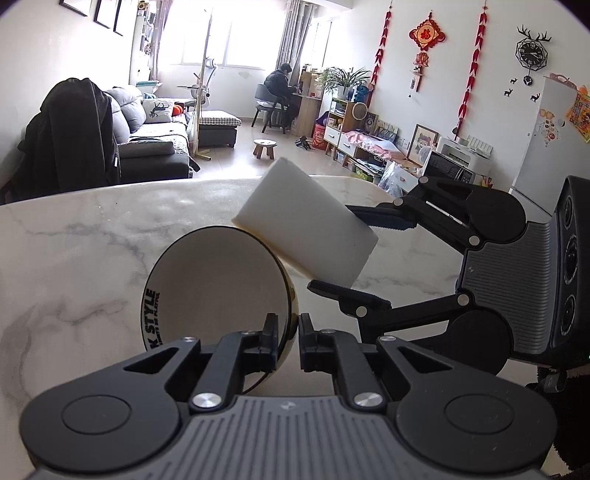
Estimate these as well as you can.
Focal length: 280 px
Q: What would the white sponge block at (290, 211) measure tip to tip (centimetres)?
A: 9.8 cm
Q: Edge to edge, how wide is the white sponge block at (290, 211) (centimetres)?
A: 5.7 cm
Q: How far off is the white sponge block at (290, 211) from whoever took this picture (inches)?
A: 7.3 in
